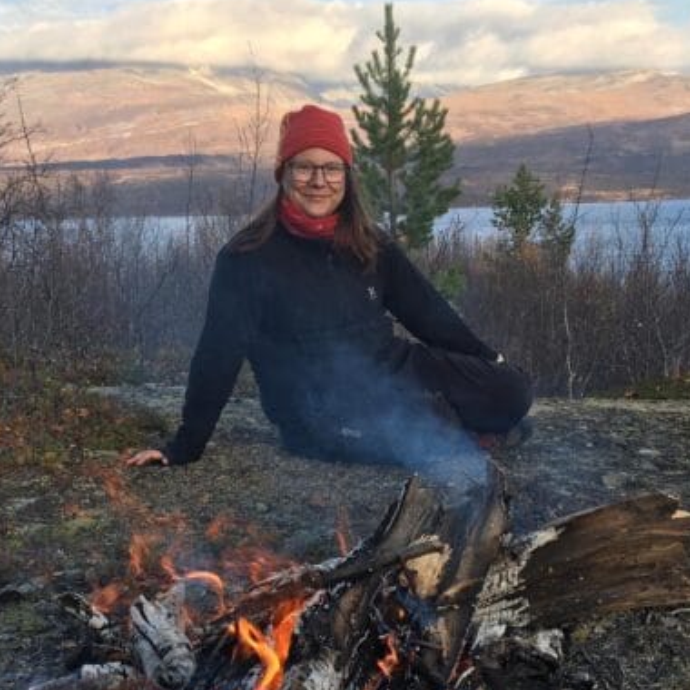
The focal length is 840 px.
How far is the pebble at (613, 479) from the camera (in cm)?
419.1
